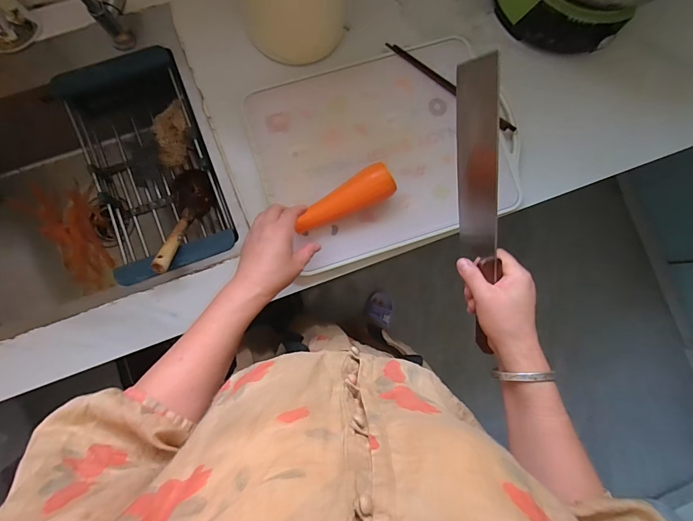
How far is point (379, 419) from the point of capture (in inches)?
10.98

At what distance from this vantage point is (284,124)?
598mm

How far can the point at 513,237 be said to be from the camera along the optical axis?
4.693 ft

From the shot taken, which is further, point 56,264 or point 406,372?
point 56,264

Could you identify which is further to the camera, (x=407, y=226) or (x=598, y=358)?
(x=598, y=358)

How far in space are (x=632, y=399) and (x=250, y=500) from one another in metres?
1.692

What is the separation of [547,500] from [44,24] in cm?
94.0

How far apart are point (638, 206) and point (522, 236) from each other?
0.462m

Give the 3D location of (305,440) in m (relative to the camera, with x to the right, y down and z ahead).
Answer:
(-0.027, 0.118, 0.239)

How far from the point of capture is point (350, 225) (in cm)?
59.6

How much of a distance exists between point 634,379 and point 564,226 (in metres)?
0.639

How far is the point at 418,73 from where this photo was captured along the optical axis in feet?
2.039

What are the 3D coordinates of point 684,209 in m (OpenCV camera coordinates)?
(1.198, -0.179, 1.291)

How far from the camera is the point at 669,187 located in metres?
1.296

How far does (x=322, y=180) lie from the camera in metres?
0.591

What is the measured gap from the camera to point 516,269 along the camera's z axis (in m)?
0.392

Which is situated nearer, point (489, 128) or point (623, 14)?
point (489, 128)

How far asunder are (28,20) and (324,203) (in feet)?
1.842

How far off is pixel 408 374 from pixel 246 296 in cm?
19.6

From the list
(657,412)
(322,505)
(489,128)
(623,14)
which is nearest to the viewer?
(322,505)

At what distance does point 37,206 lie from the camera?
0.758m

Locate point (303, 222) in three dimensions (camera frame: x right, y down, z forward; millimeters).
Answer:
(-64, -57, 545)

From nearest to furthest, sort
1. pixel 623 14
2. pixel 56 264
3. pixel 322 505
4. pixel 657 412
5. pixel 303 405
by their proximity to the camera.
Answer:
1. pixel 322 505
2. pixel 303 405
3. pixel 623 14
4. pixel 56 264
5. pixel 657 412
